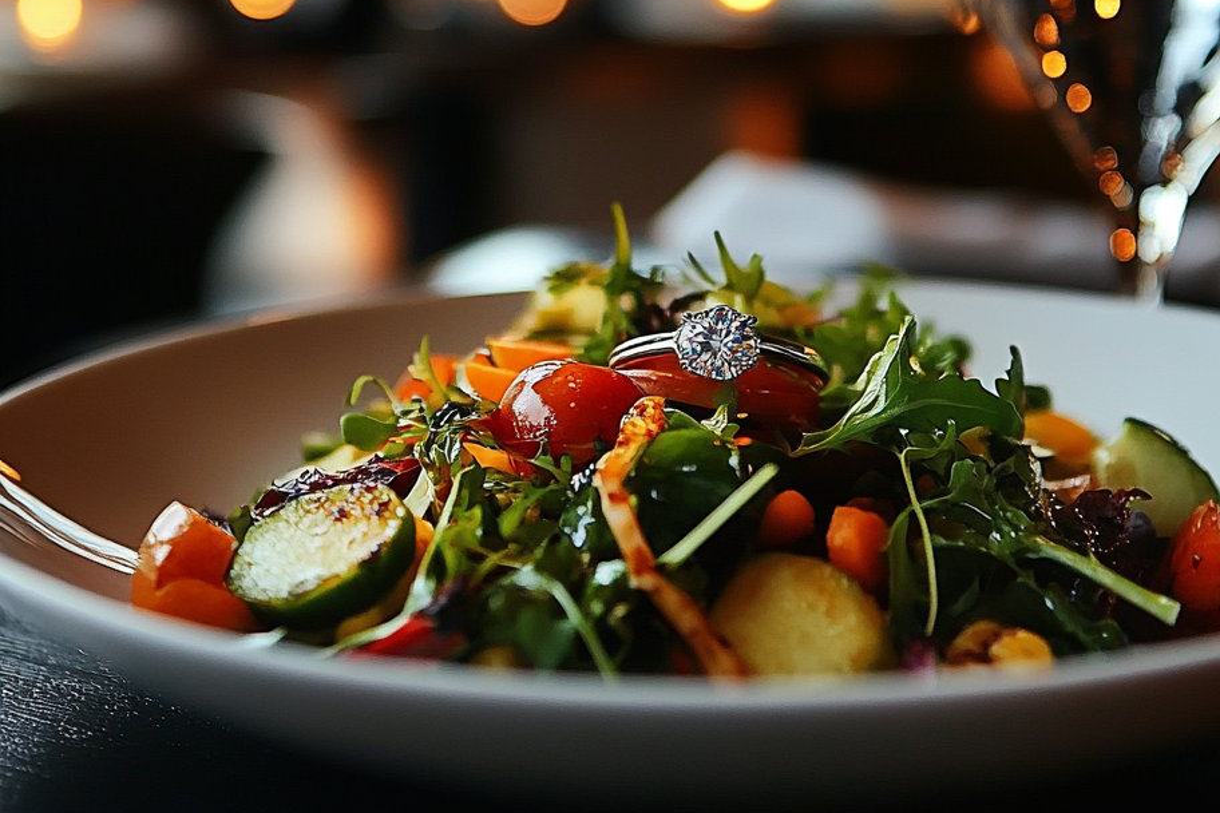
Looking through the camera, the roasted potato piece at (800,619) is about 291 millimeters away.
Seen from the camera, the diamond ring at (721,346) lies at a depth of 322 millimeters.
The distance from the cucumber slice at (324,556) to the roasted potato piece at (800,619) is 55 millimeters.
